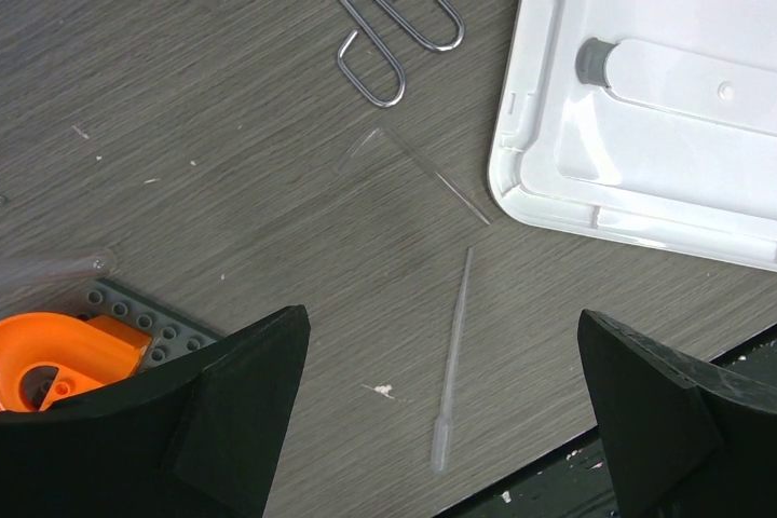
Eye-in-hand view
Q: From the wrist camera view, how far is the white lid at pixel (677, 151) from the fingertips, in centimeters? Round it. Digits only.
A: 24
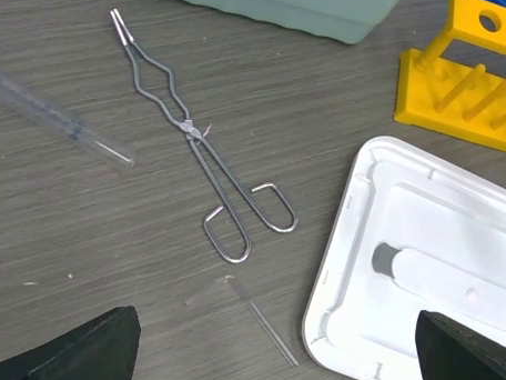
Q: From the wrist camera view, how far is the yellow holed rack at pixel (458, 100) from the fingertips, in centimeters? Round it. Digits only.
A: 41
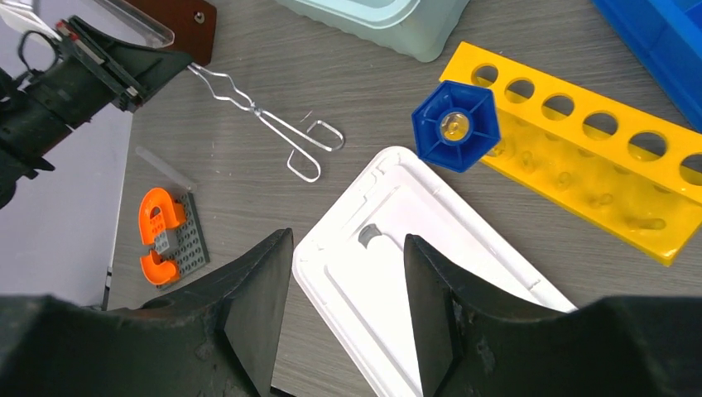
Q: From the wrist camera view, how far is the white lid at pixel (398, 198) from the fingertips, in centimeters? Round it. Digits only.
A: 28
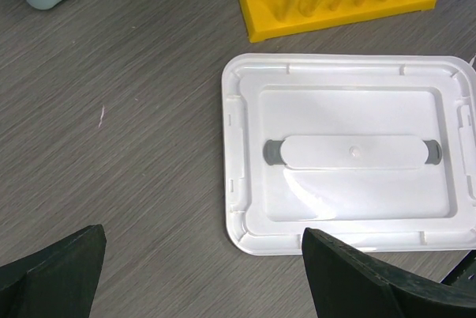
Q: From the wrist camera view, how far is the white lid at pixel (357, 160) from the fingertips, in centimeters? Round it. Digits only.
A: 29
